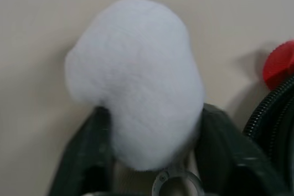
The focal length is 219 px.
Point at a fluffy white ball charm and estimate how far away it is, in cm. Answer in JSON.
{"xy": [136, 79], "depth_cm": 7.3}
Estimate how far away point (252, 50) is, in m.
0.13
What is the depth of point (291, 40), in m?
0.12
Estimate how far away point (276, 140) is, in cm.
9.0
